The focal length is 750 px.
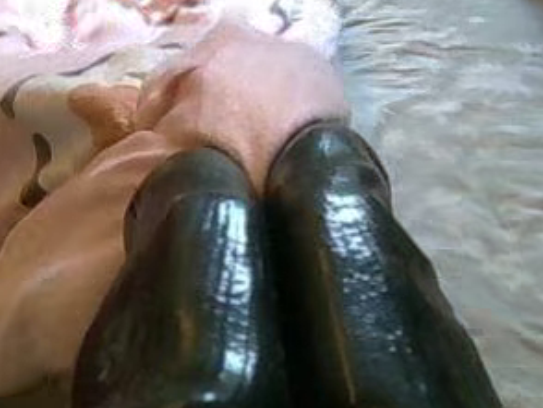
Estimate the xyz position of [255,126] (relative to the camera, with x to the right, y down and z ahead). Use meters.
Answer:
(-0.002, -0.010, 0.093)

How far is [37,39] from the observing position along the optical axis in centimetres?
81.7

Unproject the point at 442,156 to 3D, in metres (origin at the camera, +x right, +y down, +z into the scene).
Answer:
(0.168, -0.048, 0.754)

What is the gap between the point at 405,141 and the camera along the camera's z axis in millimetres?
770

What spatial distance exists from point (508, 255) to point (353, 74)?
0.322 m

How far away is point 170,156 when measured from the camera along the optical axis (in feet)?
0.298

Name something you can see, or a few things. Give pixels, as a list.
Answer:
- blanket (244, 89)

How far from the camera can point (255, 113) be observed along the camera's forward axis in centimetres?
9.6

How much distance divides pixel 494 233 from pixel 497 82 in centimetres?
28.3

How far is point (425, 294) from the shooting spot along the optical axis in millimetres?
62

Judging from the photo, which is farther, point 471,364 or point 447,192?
point 447,192

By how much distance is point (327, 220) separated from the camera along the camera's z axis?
6.9cm

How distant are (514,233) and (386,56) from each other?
1.084 ft

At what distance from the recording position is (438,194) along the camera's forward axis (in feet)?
2.301

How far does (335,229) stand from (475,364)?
0.016 metres

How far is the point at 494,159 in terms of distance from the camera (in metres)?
0.754
